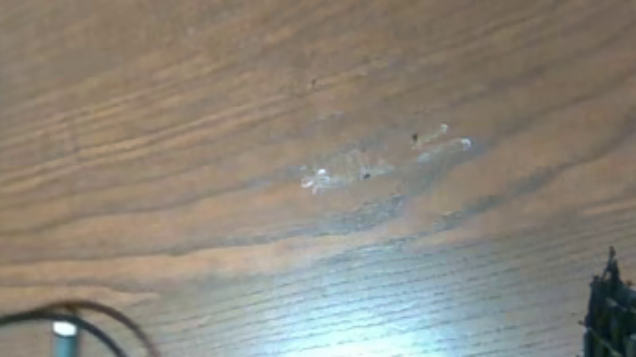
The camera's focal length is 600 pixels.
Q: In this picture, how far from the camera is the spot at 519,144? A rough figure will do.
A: About 0.27 m.
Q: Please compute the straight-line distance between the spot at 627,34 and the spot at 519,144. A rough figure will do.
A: About 0.06 m.
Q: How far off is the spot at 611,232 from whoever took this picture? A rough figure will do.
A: About 0.27 m.
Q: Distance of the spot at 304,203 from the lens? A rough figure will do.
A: About 0.30 m.
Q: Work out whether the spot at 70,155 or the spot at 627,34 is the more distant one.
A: The spot at 70,155.
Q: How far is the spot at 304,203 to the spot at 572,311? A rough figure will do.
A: About 0.13 m.
